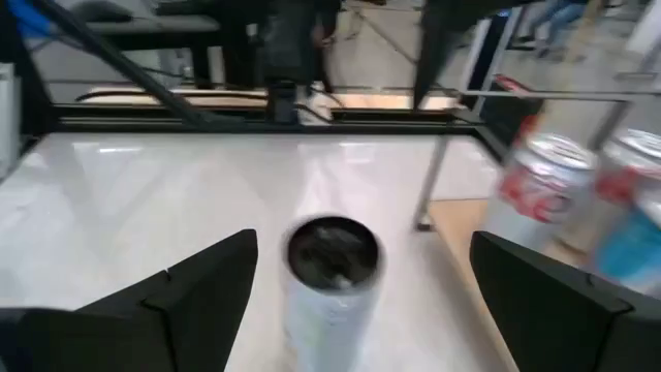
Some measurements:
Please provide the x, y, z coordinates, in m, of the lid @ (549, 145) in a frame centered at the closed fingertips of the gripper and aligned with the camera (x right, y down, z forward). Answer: (0.171, -0.055, 0.173)
